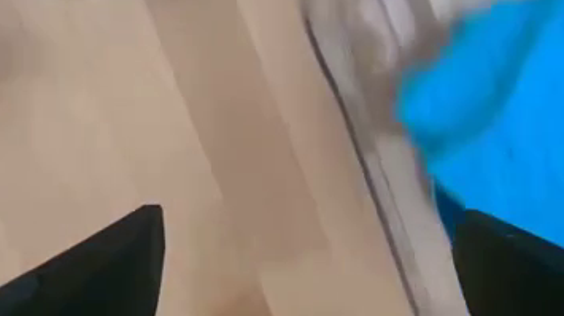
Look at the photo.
Tell me how far into the scene the surface at <148, 223> sits, measured from the camera. No need to be exact.
Answer: I'd say 96mm.
How far does the surface at <361, 211> sit from the surface at <432, 253>? No need to be exact.
Answer: I'd say 47mm.
Let me check the distance from the surface at <415, 38> to the surface at <537, 285>. No need to be exact.
Answer: Looks like 218mm.
Distance of the surface at <537, 285> from the lens? No need to be exact.
Answer: It's 81mm away.
quick q: the surface at <442, 300> under 100mm from the cam?
Answer: Nope
Distance, the surface at <442, 300> to the surface at <148, 223>? No need to be exact.
Answer: Just about 245mm.
In this photo, does the surface at <361, 211> lie less than 200mm from the point the shot was taken from?
Answer: Nope
